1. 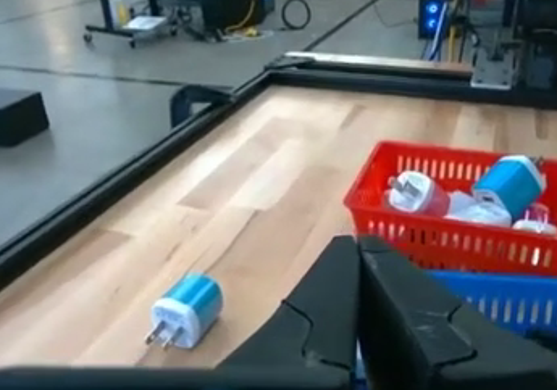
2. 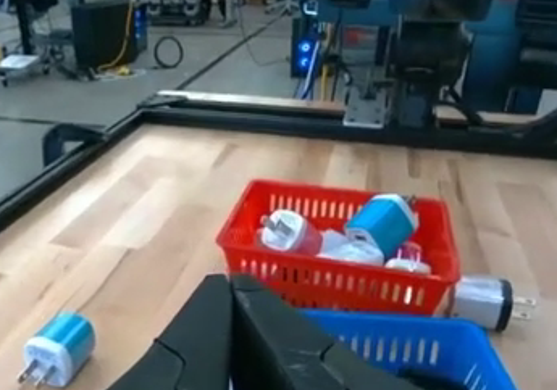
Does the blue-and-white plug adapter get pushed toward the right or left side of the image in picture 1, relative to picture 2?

right

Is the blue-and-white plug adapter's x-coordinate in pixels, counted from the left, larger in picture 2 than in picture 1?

no

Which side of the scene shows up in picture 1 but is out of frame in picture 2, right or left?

left

